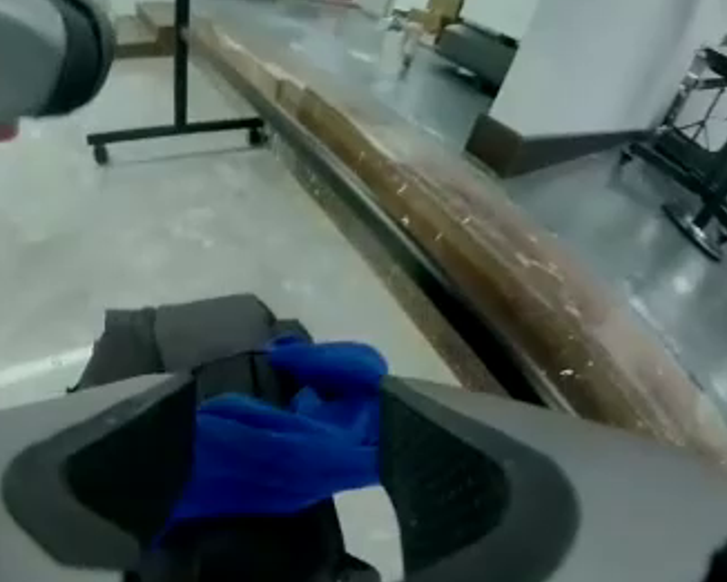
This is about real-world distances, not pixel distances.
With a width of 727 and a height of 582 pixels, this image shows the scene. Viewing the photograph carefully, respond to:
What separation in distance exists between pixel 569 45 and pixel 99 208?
112.1cm

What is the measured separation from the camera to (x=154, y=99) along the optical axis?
3.436 feet

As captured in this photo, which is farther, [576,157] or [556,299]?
[576,157]

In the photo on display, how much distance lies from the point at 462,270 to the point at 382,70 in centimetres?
85.9

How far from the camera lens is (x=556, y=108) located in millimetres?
668

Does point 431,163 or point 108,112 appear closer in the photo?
point 431,163

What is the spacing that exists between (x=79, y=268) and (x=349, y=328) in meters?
0.592

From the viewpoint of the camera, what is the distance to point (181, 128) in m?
0.821

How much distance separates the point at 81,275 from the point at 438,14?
91.16 inches

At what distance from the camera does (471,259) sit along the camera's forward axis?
0.591 m

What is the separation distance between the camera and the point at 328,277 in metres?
0.781

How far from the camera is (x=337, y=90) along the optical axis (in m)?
0.794

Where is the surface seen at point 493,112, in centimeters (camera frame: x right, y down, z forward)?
(30.1, -36.9, 67.1)

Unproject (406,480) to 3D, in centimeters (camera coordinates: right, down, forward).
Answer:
(1.4, 5.5, 9.9)

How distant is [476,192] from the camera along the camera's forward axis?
0.617m

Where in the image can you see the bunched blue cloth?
(277, 449)

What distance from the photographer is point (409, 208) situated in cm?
66.5

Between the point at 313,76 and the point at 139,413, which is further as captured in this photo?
the point at 313,76
